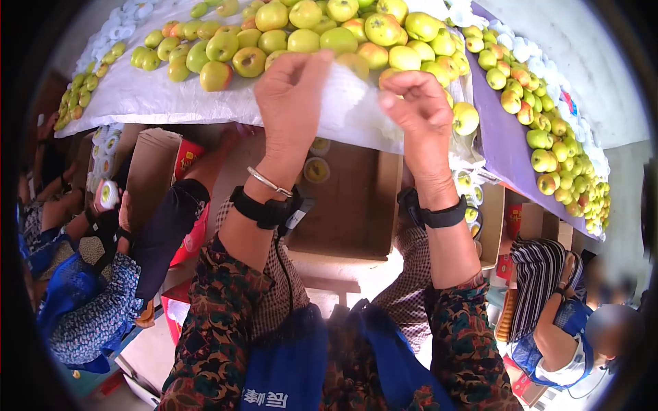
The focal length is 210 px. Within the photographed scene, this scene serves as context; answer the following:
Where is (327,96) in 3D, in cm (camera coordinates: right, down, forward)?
(-1.1, -12.2, 20.2)

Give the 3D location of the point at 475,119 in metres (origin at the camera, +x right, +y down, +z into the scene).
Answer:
(0.282, -0.186, 0.334)

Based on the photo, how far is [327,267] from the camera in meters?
0.759

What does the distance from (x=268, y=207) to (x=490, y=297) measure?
1.070m

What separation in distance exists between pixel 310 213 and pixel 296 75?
1.916 feet

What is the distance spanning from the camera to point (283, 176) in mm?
211

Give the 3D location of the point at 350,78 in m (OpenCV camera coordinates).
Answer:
(0.014, -0.143, 0.195)

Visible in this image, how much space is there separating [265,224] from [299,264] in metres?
0.550

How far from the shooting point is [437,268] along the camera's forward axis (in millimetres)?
283

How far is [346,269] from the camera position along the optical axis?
0.764 m

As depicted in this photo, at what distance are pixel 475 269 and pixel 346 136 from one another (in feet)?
0.965

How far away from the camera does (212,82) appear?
277mm

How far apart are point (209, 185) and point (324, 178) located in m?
0.370

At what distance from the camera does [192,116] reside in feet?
1.029

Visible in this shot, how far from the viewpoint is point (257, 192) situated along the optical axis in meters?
0.209

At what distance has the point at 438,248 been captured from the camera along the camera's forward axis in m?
0.270

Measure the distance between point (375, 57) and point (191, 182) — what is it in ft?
1.856

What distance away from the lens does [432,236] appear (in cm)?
27.2
